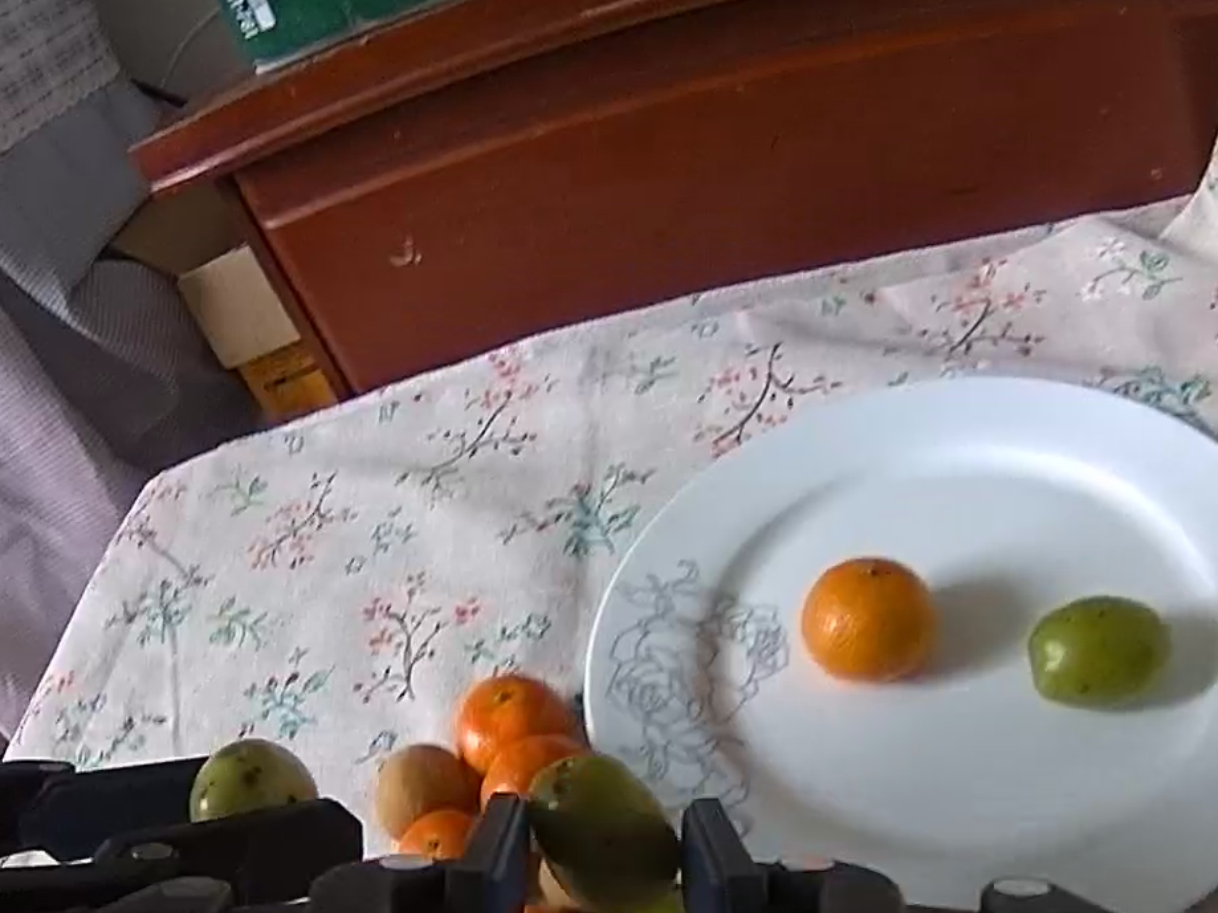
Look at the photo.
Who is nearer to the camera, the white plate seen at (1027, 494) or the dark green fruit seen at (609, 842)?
dark green fruit
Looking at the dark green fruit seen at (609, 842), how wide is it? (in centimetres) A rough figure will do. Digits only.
2
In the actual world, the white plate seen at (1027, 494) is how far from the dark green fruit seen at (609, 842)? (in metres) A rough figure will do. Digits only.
0.20
